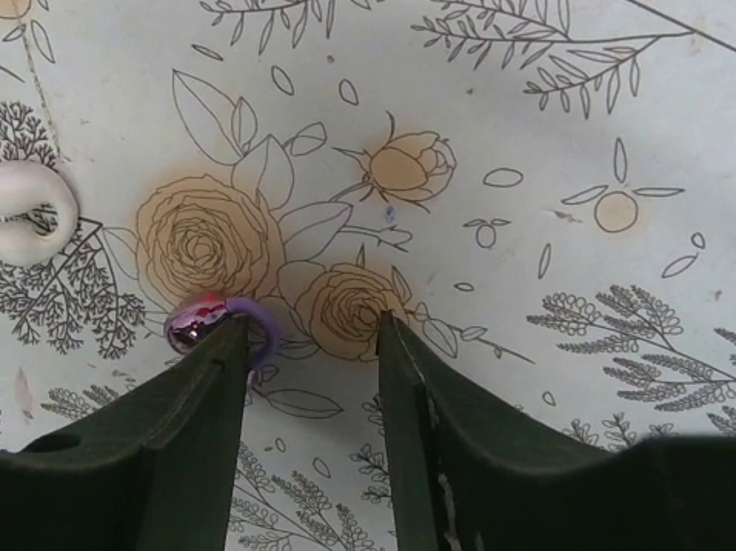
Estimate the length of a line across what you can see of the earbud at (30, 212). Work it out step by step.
Real size ≈ 2.7 cm
Edge pixels: (20, 163), (41, 262)
Apparent size = √((41 − 20)² + (262 − 163)²) = 101 px
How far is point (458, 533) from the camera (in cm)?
6.4
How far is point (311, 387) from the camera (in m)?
0.162
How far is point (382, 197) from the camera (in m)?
0.142
